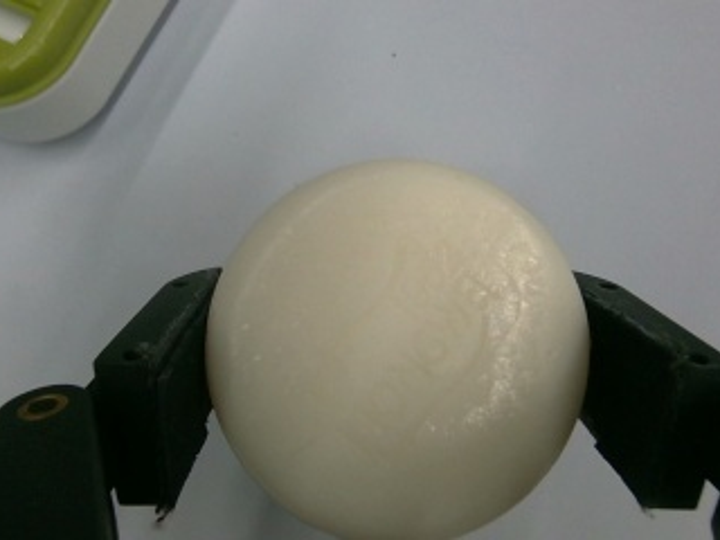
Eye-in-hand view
Q1. Need the farther of the spot at (x=552, y=52) and the spot at (x=446, y=403) from the camera.
A1. The spot at (x=552, y=52).

Q2. Need the farther of the spot at (x=82, y=329) and the spot at (x=399, y=221) from the camera.
A2. The spot at (x=82, y=329).

Q3. Need the farther of the spot at (x=102, y=340) and the spot at (x=662, y=347) from the camera.
A3. The spot at (x=102, y=340).

Q4. How far is the spot at (x=178, y=473) from me, looking through this camera?
A4. 7.1 cm.

Q5. how far is it the spot at (x=102, y=340) to the spot at (x=82, y=329)
A5. 0.7 cm.

